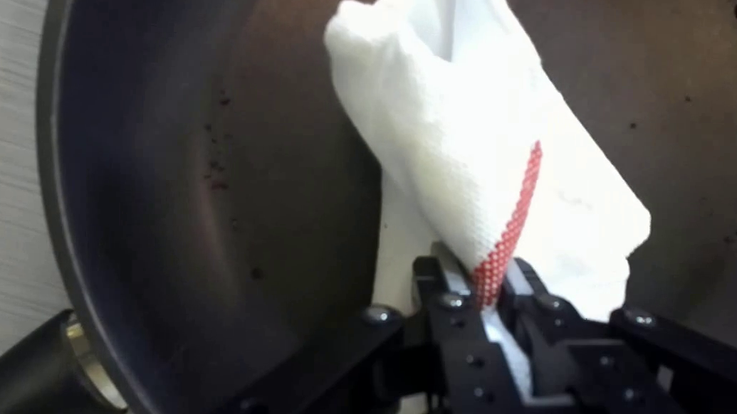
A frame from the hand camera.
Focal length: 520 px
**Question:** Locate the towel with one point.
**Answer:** (x=471, y=127)

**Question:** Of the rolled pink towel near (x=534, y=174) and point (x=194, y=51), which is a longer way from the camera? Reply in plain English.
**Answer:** I don't see a rolled pink towel.

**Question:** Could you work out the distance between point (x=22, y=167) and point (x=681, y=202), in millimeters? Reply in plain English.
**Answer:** It comes to 273 mm.

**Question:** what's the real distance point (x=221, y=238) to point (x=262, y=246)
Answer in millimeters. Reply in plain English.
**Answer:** roughly 17 mm

